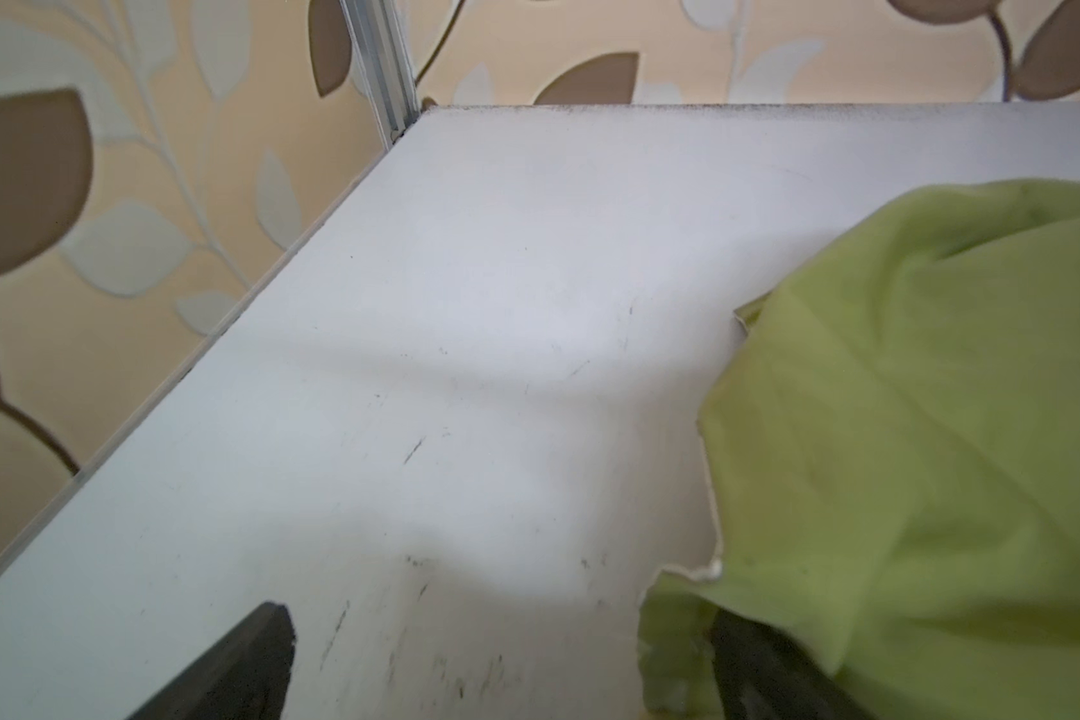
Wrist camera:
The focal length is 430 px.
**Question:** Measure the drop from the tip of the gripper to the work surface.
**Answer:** 5 centimetres

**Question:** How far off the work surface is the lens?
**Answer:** 16 centimetres

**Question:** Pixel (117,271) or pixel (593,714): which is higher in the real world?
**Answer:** Pixel (117,271)

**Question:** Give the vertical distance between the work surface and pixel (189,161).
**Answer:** 6 centimetres

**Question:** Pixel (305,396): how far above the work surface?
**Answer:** 0 centimetres

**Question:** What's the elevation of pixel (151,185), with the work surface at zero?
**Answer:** 6 centimetres

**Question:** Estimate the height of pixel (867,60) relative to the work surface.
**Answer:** 2 centimetres

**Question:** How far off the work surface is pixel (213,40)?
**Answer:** 10 centimetres

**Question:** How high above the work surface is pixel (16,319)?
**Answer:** 5 centimetres

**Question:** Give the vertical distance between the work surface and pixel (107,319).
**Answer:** 2 centimetres

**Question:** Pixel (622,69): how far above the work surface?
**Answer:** 2 centimetres

